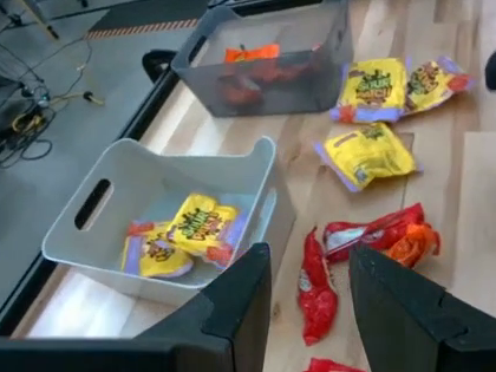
### If this photo were rotated 90 degrees counterclockwise, would the packet seen at (365, 154) end up above or below the yellow candy seen at (152, 259)?
above

### Suppose the packet seen at (365, 154) is slid to the left in the camera's view while the gripper stays still. Relative to the gripper, is the packet seen at (365, 154) moving away from it or toward it?
toward it

### With the camera turning leftward, would whatever is at the centre of the current view leave the shot later or earlier than the yellow candy seen at (152, 259)?
earlier

